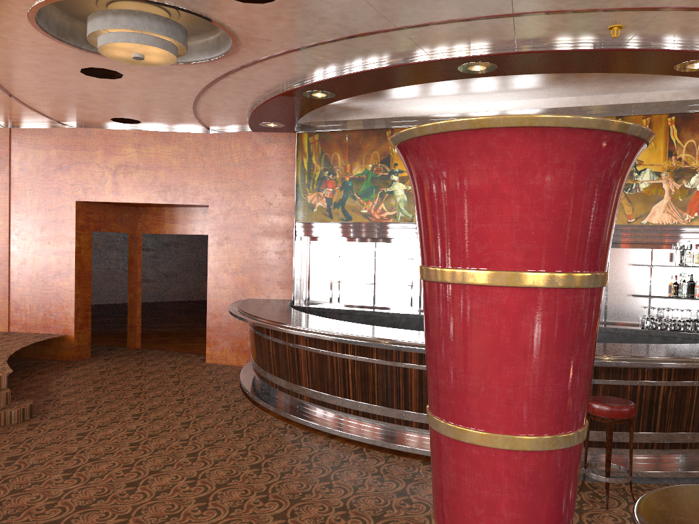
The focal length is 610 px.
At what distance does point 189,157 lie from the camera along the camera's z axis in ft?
30.6

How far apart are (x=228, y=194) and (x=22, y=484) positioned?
5463 millimetres

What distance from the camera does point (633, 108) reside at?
7293 mm

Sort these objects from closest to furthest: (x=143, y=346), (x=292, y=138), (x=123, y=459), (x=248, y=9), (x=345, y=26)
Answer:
(x=248, y=9), (x=345, y=26), (x=123, y=459), (x=292, y=138), (x=143, y=346)

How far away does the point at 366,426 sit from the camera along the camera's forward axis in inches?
229

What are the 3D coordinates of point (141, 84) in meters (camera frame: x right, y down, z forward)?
(-2.32, -2.07, 6.76)

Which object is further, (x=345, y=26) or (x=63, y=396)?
(x=63, y=396)

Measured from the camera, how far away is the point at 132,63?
5.37 m

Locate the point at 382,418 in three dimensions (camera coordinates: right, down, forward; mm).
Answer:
(311, 1391, 5679)

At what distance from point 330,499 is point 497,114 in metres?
5.47

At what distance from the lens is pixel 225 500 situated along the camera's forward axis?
438 centimetres

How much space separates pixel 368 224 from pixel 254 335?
236 cm

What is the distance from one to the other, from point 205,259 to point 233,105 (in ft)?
43.7

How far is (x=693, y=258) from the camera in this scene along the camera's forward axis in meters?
7.09

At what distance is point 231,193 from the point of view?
9208mm

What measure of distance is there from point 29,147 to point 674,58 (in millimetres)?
8721

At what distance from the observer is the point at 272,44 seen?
5.27 metres

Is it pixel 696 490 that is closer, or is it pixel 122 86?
pixel 696 490

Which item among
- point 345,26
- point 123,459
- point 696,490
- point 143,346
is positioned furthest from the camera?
point 143,346

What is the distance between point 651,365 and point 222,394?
4.88 m

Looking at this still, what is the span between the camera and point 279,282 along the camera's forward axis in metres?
9.11

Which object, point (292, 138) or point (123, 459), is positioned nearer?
point (123, 459)

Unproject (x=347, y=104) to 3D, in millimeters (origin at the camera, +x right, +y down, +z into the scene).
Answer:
(-33, -2270, 8289)
